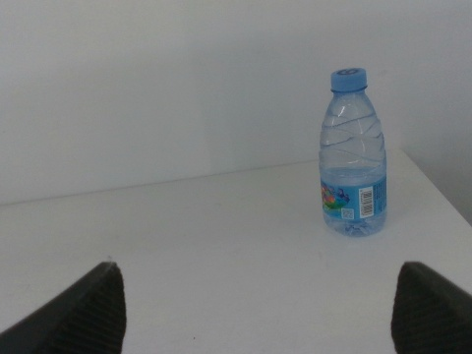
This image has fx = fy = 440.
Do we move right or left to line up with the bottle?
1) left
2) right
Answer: 2)
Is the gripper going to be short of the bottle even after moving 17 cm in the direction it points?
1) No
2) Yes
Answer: 2)
